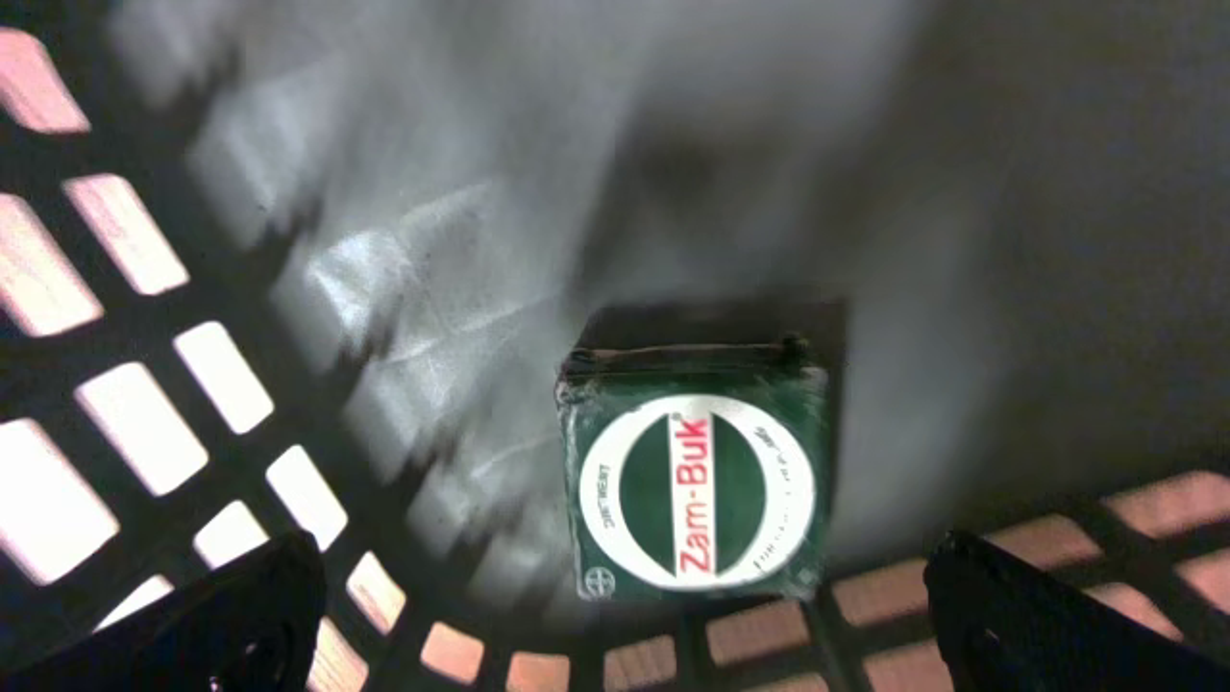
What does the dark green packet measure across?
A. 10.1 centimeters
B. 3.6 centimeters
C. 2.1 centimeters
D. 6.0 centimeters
D
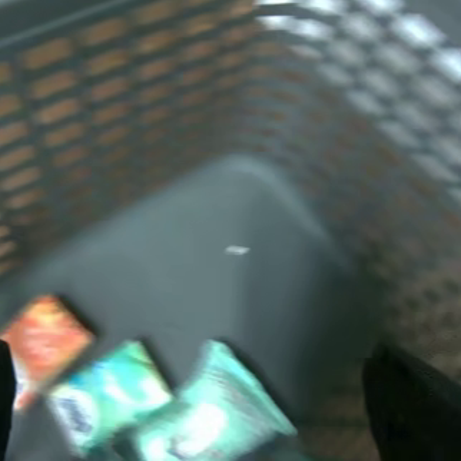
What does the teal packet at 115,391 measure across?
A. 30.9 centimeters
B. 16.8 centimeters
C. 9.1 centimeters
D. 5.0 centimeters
D
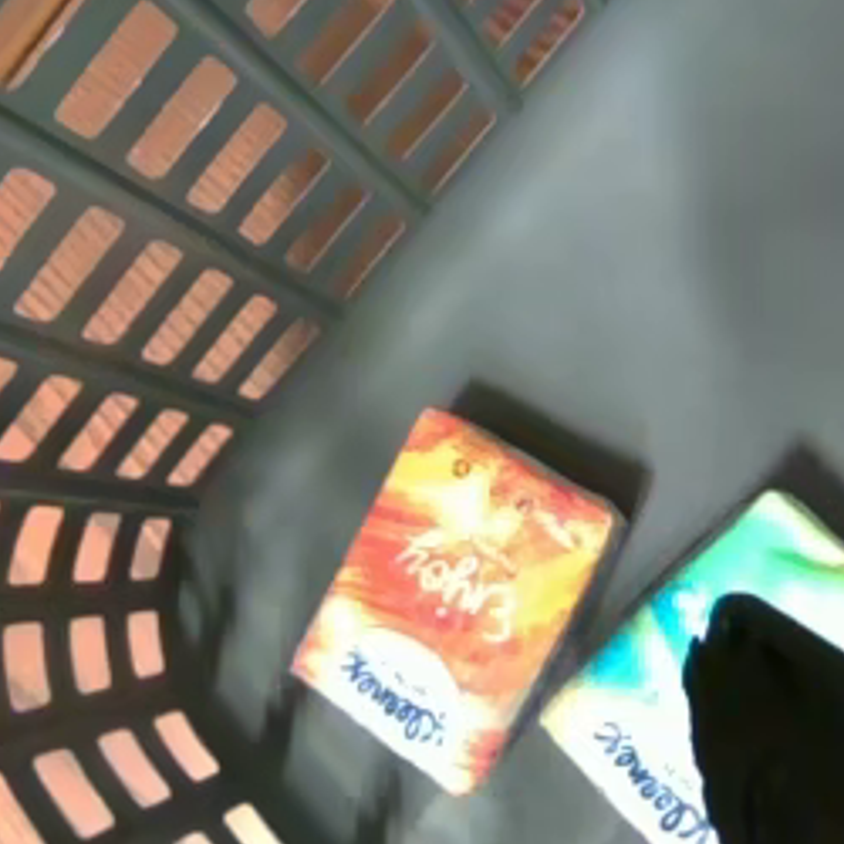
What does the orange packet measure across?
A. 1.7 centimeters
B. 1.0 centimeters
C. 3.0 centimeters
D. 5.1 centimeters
D
